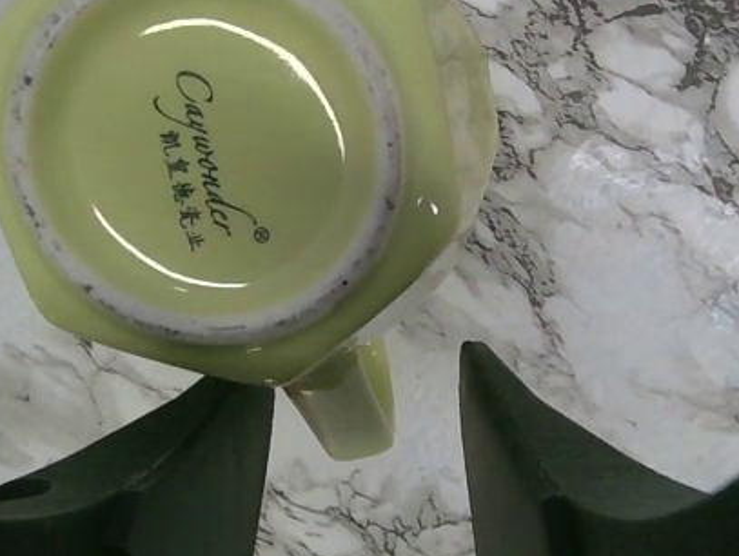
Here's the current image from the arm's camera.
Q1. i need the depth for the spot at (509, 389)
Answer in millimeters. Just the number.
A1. 113

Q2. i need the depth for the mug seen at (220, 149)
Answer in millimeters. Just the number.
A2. 82

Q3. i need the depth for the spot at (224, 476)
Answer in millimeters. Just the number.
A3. 105

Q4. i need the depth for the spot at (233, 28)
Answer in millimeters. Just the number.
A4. 78

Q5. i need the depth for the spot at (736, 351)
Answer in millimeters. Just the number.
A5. 208

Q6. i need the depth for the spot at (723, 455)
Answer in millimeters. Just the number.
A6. 217

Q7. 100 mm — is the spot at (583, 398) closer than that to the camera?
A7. Nope.

